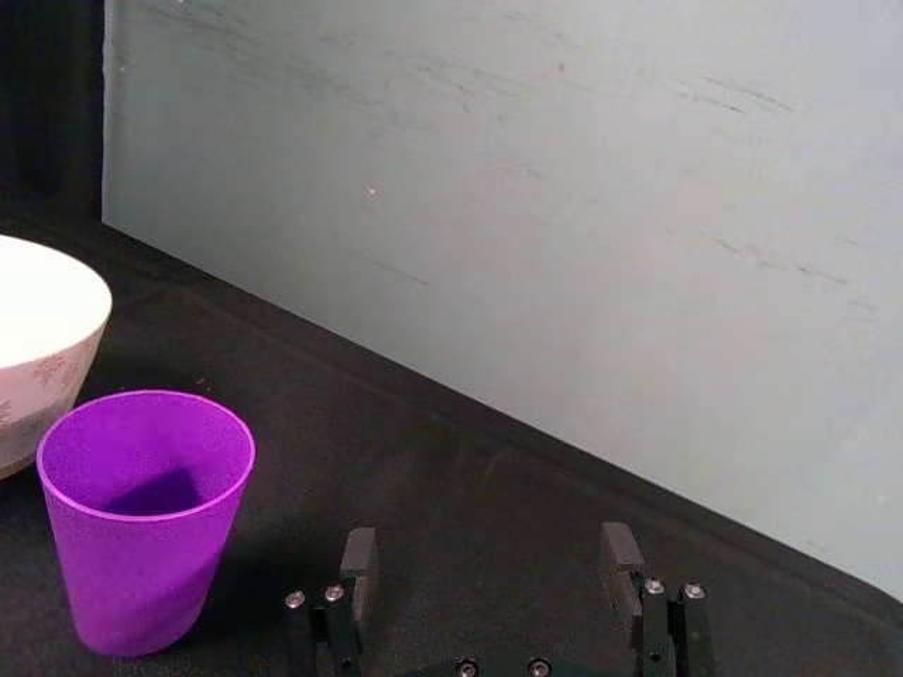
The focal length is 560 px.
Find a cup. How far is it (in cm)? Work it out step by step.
Location: (143, 468)
Opposite edges: (131, 392), (186, 631)
Span in the image = √((186 − 131)² + (631 − 392)²) = 245 px
Real span ≈ 9.7 cm
Distance from the camera = focal length × real span ÷ span in the image = 560 × 9.7 ÷ 245 = 22.2 cm
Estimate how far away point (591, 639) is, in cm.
28.5
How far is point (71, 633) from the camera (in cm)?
21.1
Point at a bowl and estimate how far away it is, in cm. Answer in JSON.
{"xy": [54, 299], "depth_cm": 28.8}
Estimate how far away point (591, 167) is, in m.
0.64
